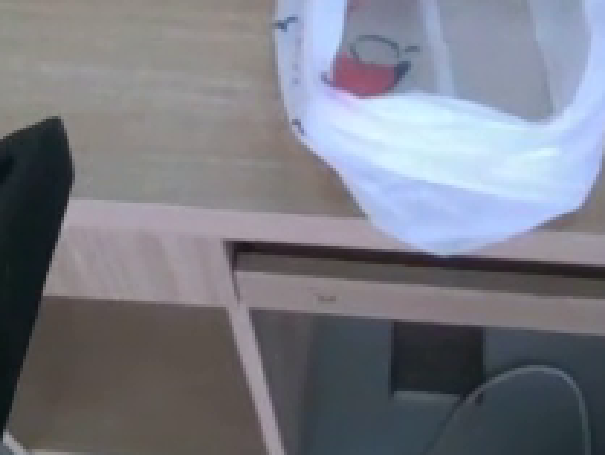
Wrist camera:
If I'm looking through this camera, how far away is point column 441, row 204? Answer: About 435 mm.
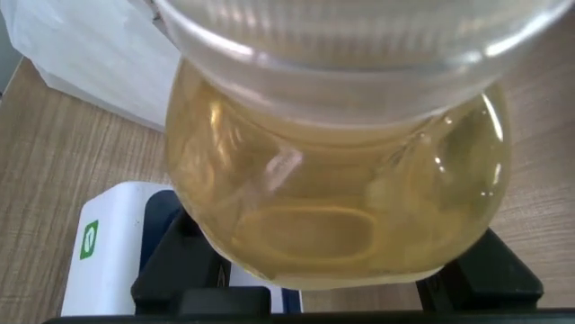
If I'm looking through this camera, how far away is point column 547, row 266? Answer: About 312 mm.
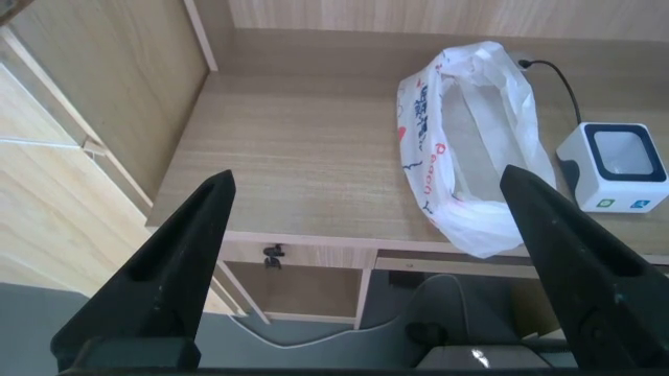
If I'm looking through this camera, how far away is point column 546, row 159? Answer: About 460 mm.
